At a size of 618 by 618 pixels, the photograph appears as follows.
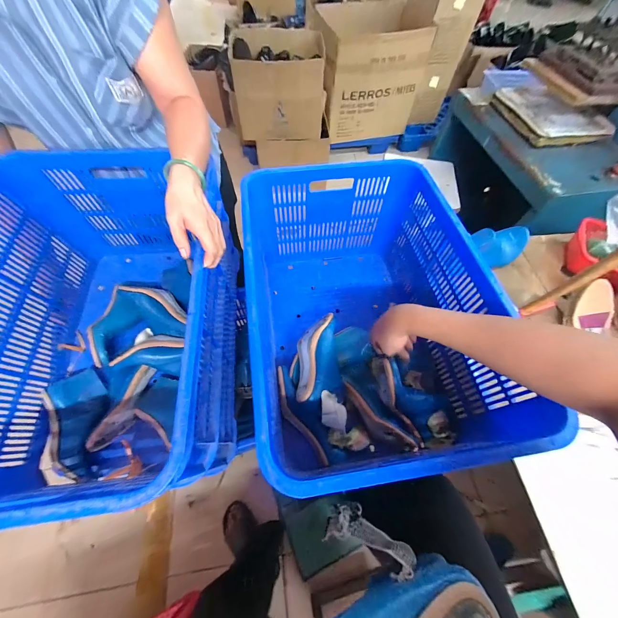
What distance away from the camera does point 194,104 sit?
474 millimetres

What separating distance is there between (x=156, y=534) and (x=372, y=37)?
110.53 inches

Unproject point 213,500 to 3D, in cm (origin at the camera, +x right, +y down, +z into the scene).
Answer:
(-38.6, 77.2, 107.1)

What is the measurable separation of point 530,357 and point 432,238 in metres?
0.35

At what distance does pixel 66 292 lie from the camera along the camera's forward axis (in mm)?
646

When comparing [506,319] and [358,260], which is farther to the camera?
[358,260]

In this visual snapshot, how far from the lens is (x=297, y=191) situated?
646 mm

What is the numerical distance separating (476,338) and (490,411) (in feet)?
0.67

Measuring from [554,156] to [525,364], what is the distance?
41.69 inches

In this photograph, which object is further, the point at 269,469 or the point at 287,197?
the point at 287,197

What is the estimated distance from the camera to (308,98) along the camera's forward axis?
1420mm

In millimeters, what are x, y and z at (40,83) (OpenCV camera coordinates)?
(-462, -387, 457)

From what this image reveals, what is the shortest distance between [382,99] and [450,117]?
3.470 ft

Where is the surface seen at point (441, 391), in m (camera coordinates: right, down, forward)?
(0.304, 0.189, 0.609)

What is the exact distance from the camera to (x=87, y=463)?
1.867 feet

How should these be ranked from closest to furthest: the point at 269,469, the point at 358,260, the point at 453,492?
the point at 269,469 → the point at 453,492 → the point at 358,260

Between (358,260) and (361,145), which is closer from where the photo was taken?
(358,260)

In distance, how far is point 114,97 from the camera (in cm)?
48.3

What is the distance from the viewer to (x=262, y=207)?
0.66 m

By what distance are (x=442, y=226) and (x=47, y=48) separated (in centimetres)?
75.4

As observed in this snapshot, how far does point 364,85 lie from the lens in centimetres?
177.8

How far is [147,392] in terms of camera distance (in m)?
0.64

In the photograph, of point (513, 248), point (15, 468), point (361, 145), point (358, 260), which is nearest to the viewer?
point (15, 468)
